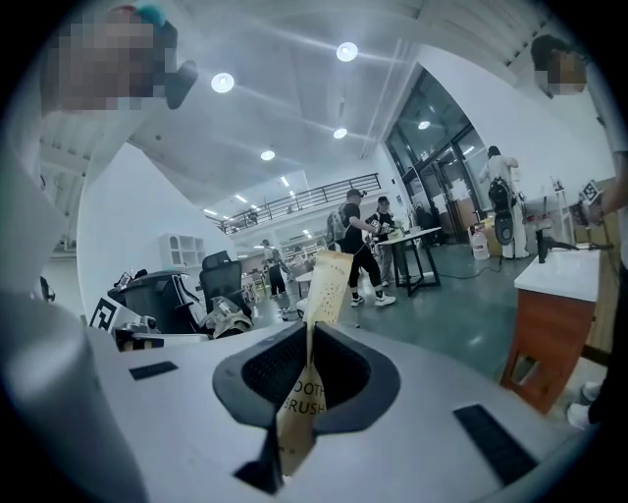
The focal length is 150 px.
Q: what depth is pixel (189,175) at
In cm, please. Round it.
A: About 454 cm.
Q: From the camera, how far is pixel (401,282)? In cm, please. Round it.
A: About 206 cm.
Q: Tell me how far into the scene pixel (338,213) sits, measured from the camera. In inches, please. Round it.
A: About 73 in.
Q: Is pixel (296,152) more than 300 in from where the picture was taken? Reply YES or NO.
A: NO.
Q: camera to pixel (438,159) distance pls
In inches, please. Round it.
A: About 111 in.
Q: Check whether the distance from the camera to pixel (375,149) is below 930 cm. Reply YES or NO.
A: YES.
